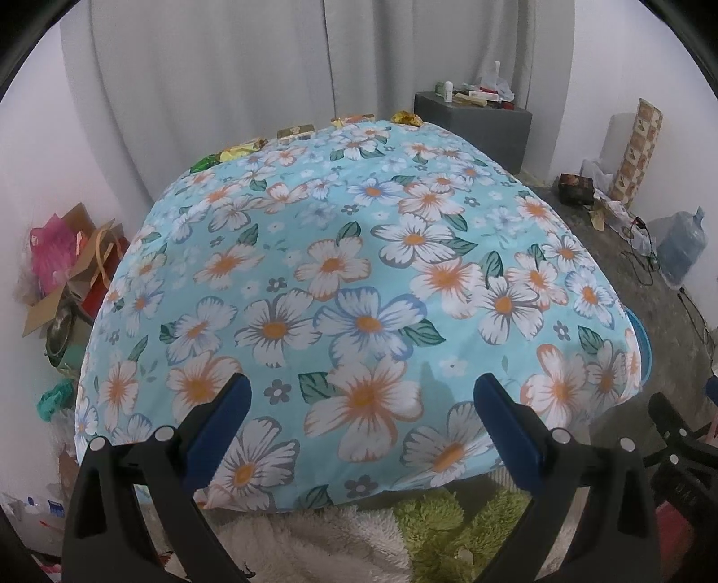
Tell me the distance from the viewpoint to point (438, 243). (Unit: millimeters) 242 millimeters
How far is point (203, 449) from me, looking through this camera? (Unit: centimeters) 6.4 centimeters
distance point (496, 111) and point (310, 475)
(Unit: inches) 57.6 inches
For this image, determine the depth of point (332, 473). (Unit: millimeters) 131 millimeters
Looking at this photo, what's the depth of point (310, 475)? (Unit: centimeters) 13.1 centimeters
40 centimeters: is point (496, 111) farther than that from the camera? yes
